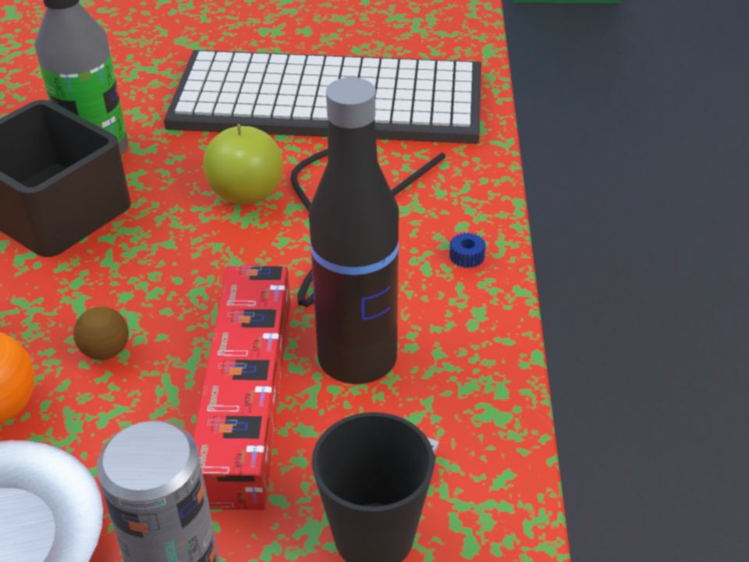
In terms of depth, which comes first from the camera: the bottle located at (354, 243) or point (682, 384)?
A) point (682, 384)
B) the bottle located at (354, 243)
B
Along the viewing direction, how far away is the keyboard located at (300, 94)?
A) 101.4 cm
B) 197.7 cm
A
When you look at this picture and think about how far things are from the camera, which would you say is nearer, the box located at (243, 386) or point (641, 48)?
A) point (641, 48)
B) the box located at (243, 386)
B
What's the as-the-crow-flies distance from the bottle located at (354, 243) to the keyboard located at (300, 94)?
A) 92.7 cm
B) 38.6 cm
C) 24.9 cm
D) 59.8 cm
B
Could you estimate how far the ball located at (101, 333) is from the camera?
A) 157.5 cm
B) 75.2 cm
C) 35.9 cm
D) 17.1 cm
B
How far off is point (263, 39) from whoever took this picture?
A) 112.6 cm
B) 79.3 cm
A
the depth at point (295, 339)?
A) 79.3 cm
B) 150.4 cm
A
